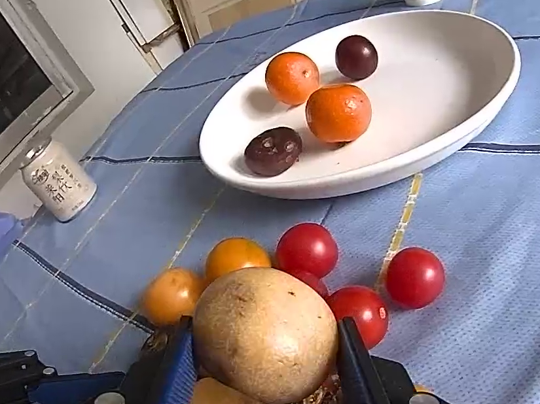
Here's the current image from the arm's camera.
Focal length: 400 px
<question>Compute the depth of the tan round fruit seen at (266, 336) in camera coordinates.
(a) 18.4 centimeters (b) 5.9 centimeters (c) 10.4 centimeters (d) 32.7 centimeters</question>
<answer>c</answer>
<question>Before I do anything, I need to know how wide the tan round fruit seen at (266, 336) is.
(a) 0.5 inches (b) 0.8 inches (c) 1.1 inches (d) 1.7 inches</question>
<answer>d</answer>
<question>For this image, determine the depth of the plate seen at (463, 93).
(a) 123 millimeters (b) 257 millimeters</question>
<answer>b</answer>
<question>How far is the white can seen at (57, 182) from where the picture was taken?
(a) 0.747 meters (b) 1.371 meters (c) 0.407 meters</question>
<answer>c</answer>
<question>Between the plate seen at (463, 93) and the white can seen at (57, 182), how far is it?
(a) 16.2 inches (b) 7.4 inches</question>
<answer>a</answer>
